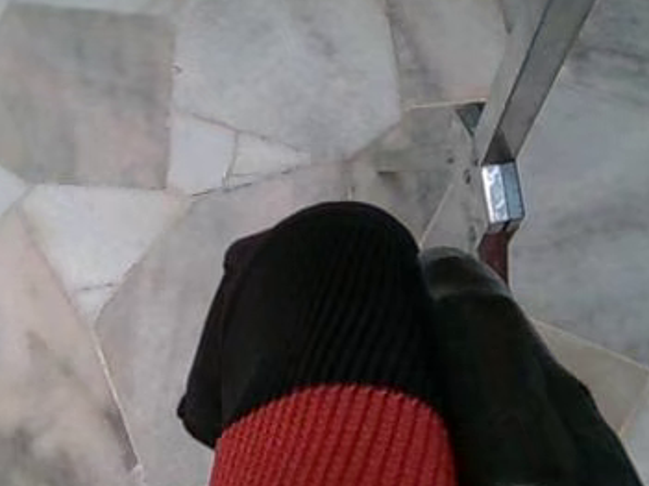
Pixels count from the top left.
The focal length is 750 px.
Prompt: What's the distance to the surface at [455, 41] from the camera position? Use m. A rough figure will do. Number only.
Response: 0.90

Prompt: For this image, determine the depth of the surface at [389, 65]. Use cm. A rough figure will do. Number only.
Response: 89

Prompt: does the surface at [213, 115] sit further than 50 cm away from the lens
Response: yes

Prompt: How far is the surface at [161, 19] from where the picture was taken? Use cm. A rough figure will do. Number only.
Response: 94

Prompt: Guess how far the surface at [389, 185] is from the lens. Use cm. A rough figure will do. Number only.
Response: 82

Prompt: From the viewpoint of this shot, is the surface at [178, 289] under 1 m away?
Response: yes

